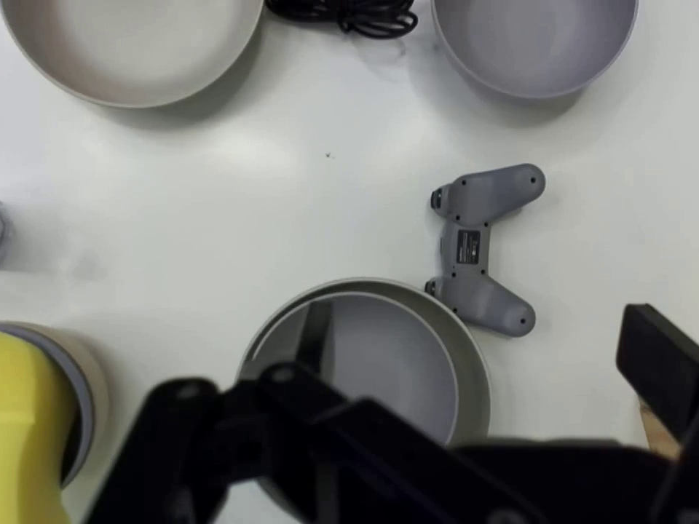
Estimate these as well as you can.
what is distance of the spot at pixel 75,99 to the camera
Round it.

50 centimeters

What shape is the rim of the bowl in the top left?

Round, like a circle.

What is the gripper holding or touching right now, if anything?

The gripper's dark parts reach over the nested bowls, but it's not clear from this view whether it is holding or touching anything.

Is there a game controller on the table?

Yes, there is a grey game controller on the table.

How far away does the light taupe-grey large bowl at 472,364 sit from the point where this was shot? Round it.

46 centimeters

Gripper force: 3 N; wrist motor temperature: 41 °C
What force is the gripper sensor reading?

The gripper force reading is 3 N.

